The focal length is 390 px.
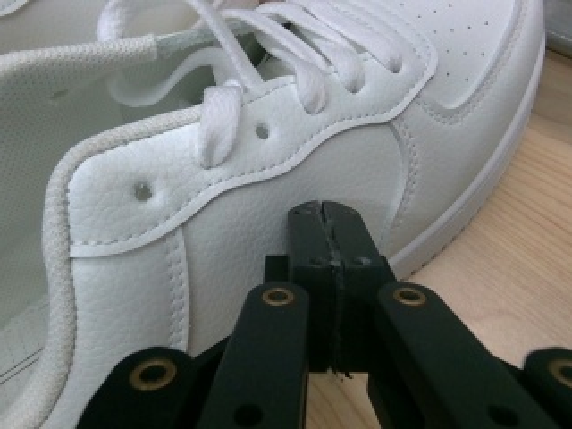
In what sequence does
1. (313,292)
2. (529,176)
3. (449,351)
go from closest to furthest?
1. (449,351)
2. (313,292)
3. (529,176)

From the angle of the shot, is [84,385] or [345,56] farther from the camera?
[345,56]

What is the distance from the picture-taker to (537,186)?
0.527ft

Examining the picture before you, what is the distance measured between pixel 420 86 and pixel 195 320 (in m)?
0.096

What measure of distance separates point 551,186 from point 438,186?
0.064m

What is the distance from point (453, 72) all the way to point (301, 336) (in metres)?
0.110

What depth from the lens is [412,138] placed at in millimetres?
120

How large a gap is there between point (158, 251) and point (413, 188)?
82 mm

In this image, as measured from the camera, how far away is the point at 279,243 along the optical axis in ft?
0.334

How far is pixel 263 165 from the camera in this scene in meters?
0.097

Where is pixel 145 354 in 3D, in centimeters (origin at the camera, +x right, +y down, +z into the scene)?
(-2.2, 2.2, 6.0)

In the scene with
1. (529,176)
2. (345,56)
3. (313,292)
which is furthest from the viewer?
(529,176)

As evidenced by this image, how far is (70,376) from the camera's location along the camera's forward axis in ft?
0.282

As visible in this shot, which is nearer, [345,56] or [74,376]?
[74,376]

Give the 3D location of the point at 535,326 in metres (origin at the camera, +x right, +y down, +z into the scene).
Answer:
(0.091, 0.041, 0.140)

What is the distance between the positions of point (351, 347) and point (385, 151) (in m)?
0.062

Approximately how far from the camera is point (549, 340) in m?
0.137

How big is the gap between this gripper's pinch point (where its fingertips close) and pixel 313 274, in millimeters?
35

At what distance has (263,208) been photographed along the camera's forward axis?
98 mm

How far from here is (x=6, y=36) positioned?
148 mm

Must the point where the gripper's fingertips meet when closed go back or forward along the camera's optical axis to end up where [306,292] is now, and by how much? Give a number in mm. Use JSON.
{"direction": "back", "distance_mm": 39}

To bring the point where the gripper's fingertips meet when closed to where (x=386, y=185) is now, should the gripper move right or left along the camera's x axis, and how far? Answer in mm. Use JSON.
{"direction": "right", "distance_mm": 22}

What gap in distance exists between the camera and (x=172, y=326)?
0.299ft

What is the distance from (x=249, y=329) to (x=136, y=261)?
0.119ft

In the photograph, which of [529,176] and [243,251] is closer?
[243,251]

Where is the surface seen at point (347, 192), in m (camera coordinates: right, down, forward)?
(0.018, -0.006, 0.112)

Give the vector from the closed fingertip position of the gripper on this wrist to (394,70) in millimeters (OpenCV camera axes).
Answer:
(24, -53, 7)
